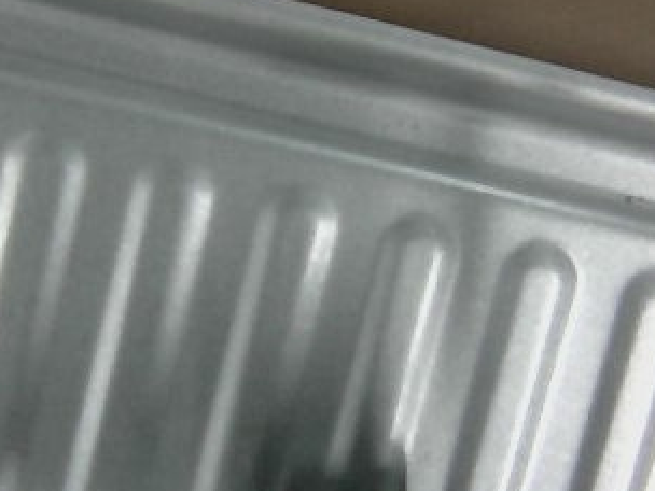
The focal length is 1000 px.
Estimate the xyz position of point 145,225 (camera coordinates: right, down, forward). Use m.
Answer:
(-0.029, -0.003, 0.158)

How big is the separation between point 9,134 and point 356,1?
0.193 ft

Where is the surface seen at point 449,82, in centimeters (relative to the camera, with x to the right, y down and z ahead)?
(1.9, -2.5, 15.6)

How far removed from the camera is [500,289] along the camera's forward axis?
165 mm

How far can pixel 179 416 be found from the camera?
0.532 ft

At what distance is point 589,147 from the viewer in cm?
16.4

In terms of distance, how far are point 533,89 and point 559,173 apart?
0.64 inches

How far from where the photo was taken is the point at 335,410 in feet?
0.541

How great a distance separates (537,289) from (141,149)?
68mm

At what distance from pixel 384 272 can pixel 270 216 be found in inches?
0.81

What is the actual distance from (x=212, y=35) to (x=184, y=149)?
1.8 cm

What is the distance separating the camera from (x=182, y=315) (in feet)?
0.527

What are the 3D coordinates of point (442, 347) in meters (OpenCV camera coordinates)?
(0.019, 0.017, 0.166)

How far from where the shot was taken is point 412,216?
163 mm

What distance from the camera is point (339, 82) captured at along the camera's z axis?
15.8 centimetres

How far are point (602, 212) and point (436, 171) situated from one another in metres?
0.028

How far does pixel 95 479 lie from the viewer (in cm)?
16.2

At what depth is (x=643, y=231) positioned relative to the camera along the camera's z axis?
0.547ft
